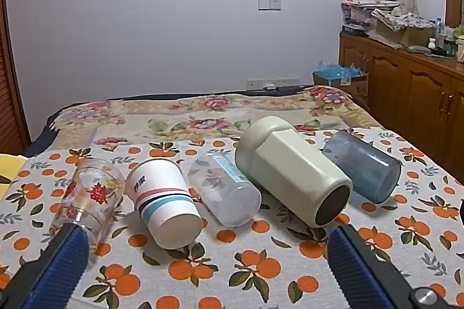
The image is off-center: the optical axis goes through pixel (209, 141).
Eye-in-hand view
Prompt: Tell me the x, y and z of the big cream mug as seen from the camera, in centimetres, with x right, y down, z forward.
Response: (8.9, 4.1, 34.0)

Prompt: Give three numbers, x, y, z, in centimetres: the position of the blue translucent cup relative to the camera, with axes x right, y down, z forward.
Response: (19.1, 3.4, 37.7)

